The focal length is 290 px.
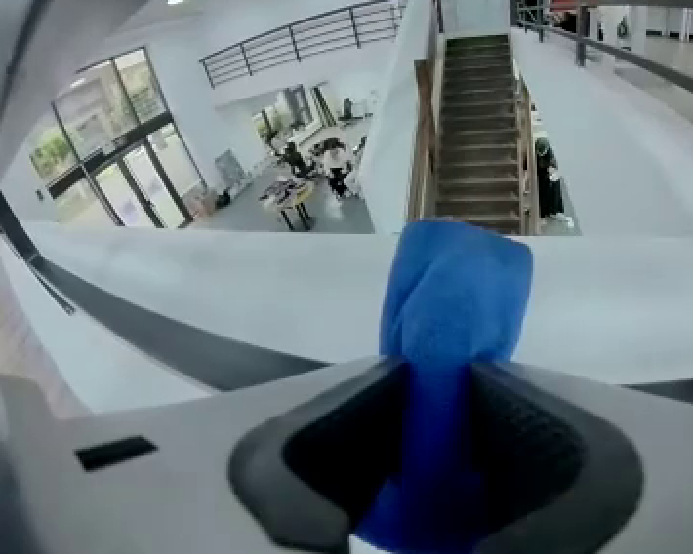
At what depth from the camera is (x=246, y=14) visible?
5.405 meters

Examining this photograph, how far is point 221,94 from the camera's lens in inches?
280.33

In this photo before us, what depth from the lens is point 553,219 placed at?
384.6 centimetres

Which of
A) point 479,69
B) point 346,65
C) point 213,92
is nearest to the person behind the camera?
point 479,69

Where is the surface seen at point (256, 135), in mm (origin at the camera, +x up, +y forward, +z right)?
(4297, 8872, -3033)

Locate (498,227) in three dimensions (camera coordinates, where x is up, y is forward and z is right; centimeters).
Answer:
(58.5, 332.3, 189.0)

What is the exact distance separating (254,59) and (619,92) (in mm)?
7818

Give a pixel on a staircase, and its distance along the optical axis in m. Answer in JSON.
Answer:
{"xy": [481, 145], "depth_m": 3.533}

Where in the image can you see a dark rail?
(180, 336)

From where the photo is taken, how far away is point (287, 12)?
508.2 centimetres

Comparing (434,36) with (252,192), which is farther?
(252,192)

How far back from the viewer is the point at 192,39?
20.099 ft

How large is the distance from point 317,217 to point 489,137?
12.255 feet

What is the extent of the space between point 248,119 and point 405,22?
6.967 metres

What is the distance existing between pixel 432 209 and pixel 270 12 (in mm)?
5989

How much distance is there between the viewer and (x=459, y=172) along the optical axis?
143.69 inches

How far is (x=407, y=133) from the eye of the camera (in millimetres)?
3060

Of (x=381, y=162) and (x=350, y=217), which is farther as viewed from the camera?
(x=350, y=217)

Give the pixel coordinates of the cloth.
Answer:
[444,307]

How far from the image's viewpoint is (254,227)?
21.591 feet
